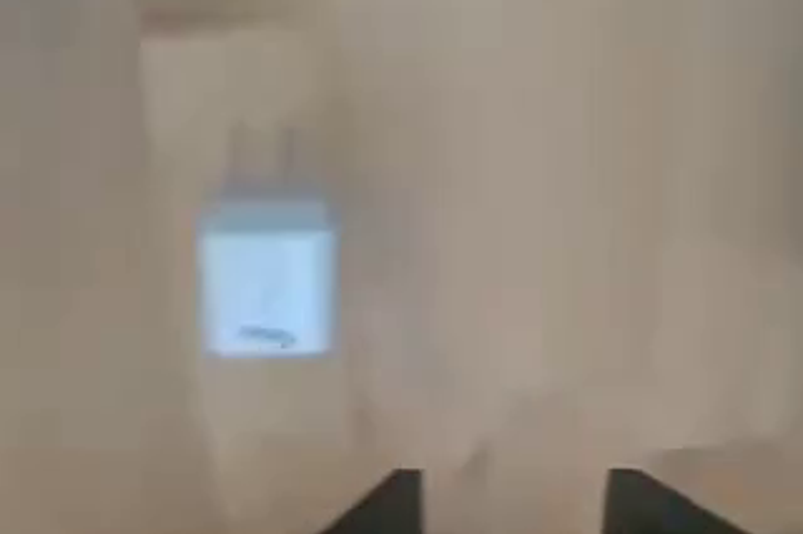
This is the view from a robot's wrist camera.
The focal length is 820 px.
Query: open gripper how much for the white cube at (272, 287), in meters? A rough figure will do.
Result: around 0.03 meters
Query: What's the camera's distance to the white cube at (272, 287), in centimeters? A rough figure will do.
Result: around 21 centimeters
